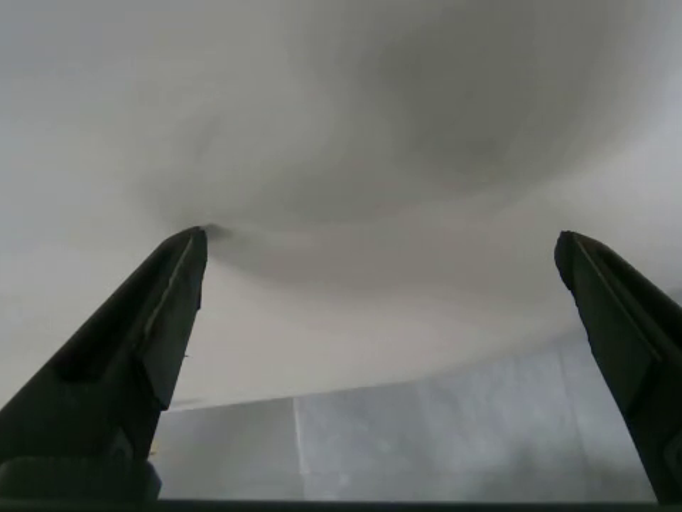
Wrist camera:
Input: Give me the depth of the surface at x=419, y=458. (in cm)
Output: ~80.2 centimeters
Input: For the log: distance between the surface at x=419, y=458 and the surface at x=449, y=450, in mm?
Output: ~65 millimeters
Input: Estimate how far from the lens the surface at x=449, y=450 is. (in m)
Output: ~0.764 meters
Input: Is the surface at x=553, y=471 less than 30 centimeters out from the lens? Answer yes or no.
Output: no
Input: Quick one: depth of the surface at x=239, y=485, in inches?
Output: ~32.2 inches
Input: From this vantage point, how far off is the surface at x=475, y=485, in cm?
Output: ~72.7 centimeters
